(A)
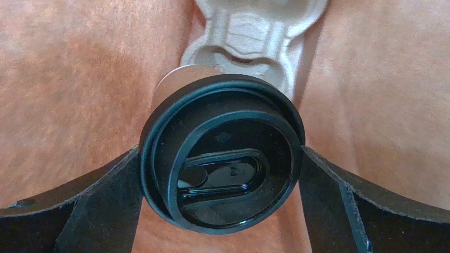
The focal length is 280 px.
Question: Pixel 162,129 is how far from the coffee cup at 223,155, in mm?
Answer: 29 mm

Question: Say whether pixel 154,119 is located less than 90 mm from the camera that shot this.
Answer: Nope

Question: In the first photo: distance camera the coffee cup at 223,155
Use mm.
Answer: 122 mm

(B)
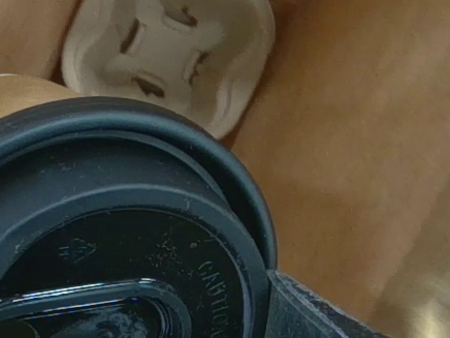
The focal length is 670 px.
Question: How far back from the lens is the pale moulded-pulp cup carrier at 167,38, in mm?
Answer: 404 mm

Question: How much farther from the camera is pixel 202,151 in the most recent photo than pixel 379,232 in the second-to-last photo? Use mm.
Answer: 64 mm

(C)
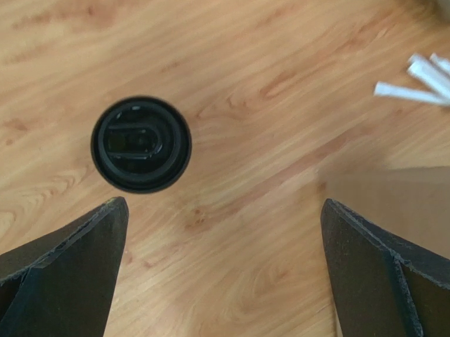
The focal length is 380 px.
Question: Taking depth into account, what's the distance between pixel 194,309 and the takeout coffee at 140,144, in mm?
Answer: 195 mm

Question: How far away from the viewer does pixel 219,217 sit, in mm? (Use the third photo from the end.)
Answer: 136 mm

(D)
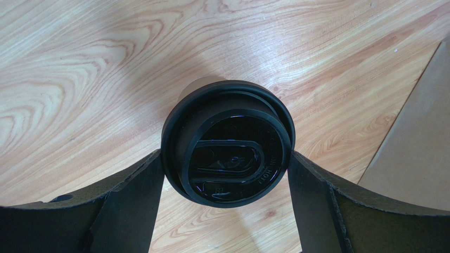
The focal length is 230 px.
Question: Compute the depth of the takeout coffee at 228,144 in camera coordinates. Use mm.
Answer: 128 mm

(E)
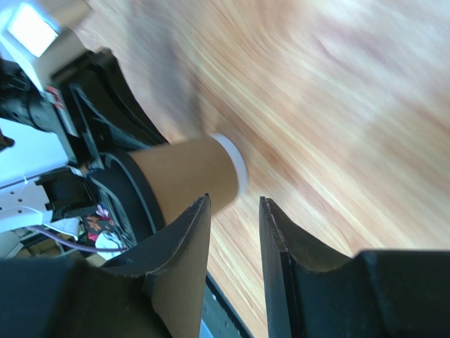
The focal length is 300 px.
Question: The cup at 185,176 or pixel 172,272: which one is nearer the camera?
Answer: Pixel 172,272

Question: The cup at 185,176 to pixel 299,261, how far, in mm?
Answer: 165 mm

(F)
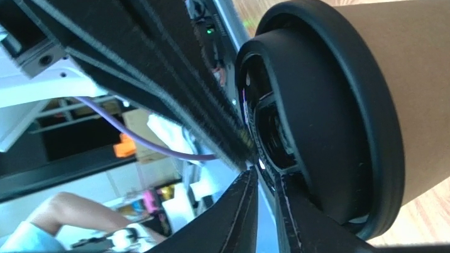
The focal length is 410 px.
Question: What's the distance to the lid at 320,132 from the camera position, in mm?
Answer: 111 mm

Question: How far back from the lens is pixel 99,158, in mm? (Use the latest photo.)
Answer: 4427 mm

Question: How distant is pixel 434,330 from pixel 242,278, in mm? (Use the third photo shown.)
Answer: 365 mm

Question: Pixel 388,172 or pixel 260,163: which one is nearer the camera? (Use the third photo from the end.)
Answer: Pixel 260,163

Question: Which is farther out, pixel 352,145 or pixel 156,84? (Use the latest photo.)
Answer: Pixel 156,84

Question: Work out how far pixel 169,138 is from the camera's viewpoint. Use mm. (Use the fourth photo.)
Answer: 134 mm

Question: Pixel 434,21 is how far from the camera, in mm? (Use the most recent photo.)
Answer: 127 mm

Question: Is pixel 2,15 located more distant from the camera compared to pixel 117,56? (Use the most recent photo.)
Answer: Yep

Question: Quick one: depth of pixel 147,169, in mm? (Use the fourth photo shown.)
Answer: 112 mm

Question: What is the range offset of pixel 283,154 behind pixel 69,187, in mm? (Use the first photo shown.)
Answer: 42 mm

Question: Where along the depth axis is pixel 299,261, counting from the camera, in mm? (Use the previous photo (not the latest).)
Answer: 68 mm

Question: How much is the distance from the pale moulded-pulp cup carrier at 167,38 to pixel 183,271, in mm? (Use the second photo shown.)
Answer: 294 mm

